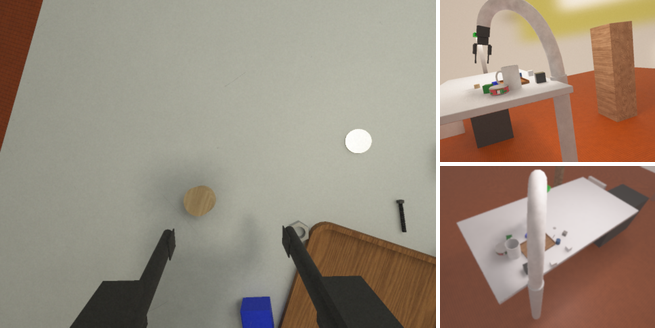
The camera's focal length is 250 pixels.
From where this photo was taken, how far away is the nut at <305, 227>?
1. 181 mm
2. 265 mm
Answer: 2
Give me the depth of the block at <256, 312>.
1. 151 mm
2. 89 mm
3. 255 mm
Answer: 3
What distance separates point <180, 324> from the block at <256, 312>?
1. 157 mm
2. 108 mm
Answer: 2
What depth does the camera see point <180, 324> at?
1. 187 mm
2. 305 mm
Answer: 2
